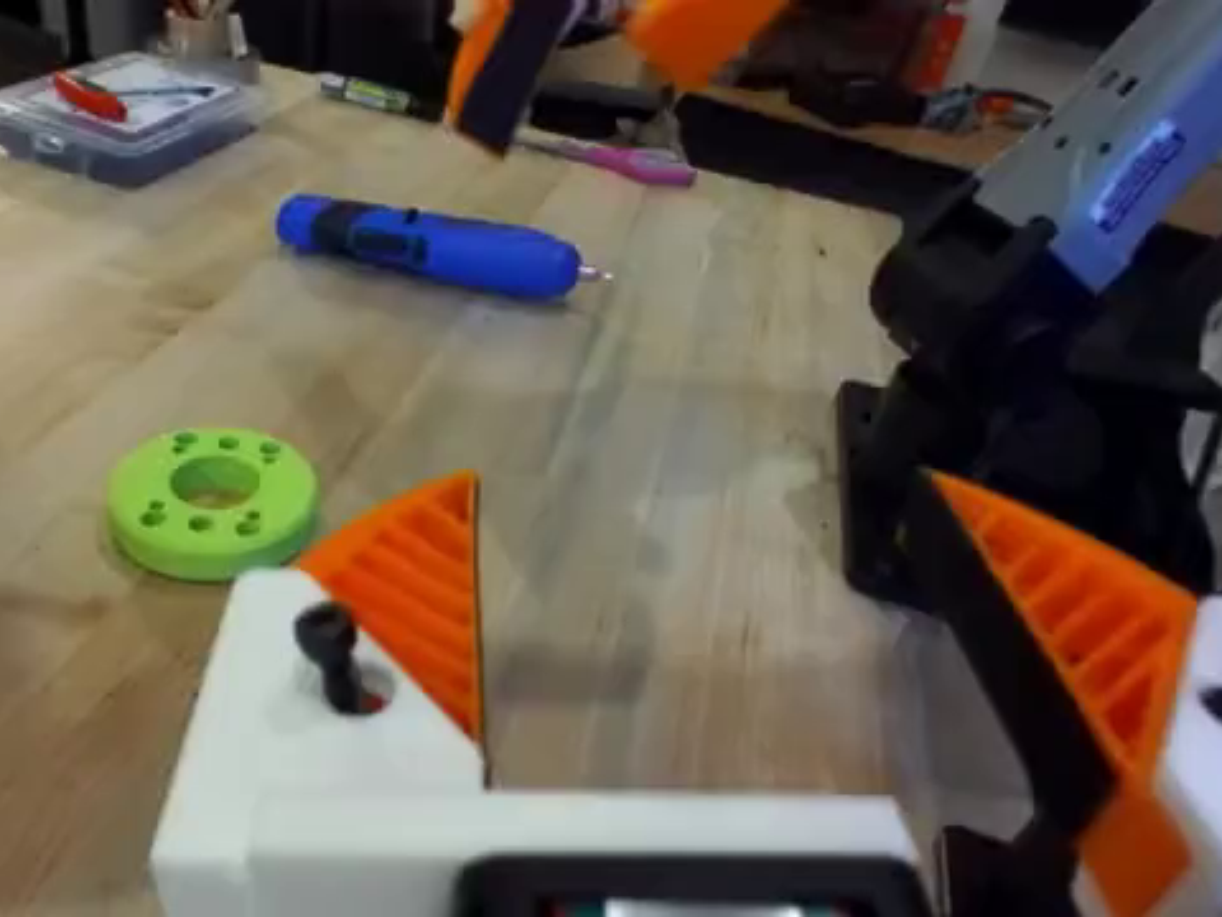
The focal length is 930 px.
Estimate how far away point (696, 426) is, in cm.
53.8
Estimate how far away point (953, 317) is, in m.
0.406
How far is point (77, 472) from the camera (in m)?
0.425
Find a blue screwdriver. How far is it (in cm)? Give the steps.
Position in the image: (487, 255)
Edge pixels: (279, 218), (607, 278)
Span in pixels = √((607 − 279)² + (278 − 218)²) = 333 px
True span ≈ 23.6 cm
Distance = focal length × true span / span in pixels = 930 × 23.6 / 333 = 65.9 cm
